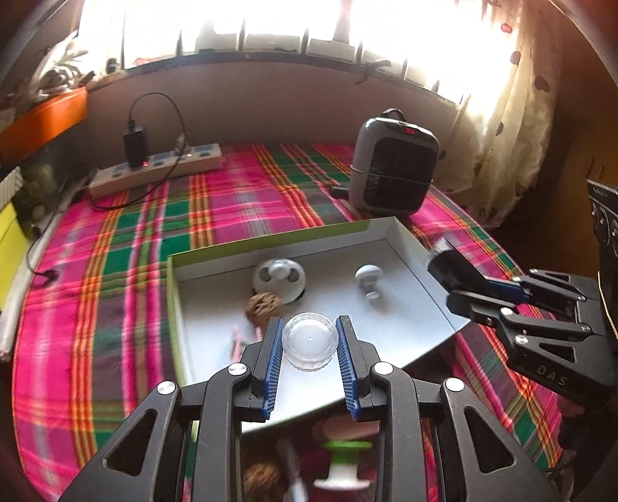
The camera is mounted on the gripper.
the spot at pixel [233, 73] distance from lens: 362 millimetres
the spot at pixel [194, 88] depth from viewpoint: 355 millimetres
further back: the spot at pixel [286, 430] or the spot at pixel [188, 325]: the spot at pixel [188, 325]
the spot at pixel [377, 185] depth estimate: 285 millimetres
